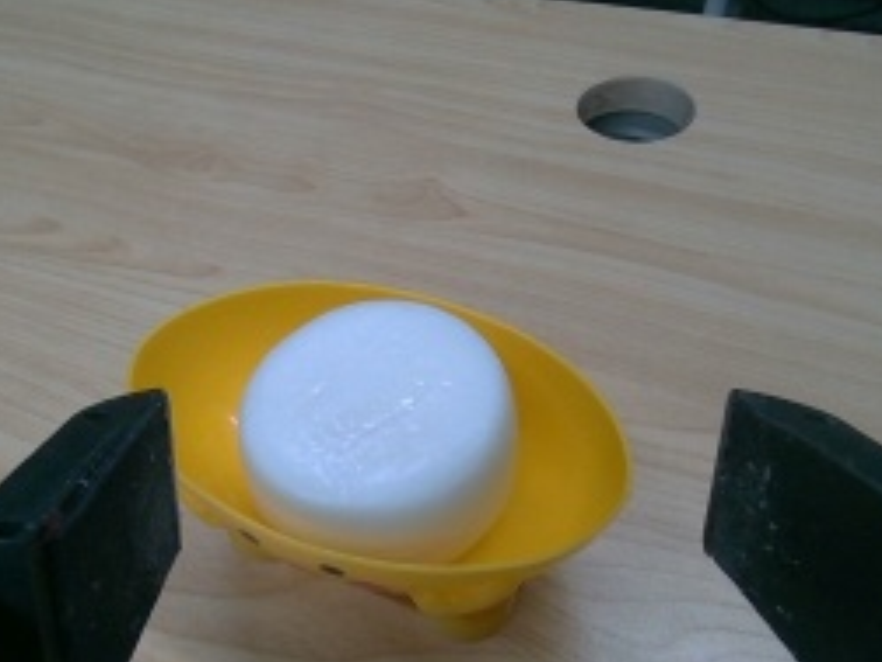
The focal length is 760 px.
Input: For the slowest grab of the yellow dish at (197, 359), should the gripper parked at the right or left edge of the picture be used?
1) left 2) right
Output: 2)
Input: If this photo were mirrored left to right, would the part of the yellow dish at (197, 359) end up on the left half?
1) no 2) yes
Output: 1)
